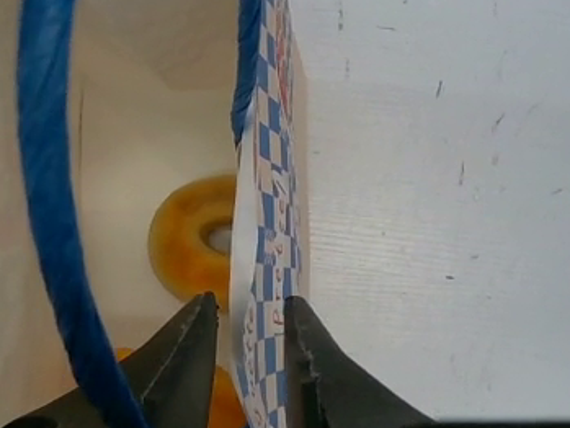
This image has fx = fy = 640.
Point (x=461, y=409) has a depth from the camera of 0.404 metres.
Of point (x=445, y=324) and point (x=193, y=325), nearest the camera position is point (x=193, y=325).
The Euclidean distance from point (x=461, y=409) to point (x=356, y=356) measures 0.074 metres.
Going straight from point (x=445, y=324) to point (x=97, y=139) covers 0.257 metres.
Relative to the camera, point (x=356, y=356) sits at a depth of 0.410 metres.
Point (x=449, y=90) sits 0.433 metres from the camera.
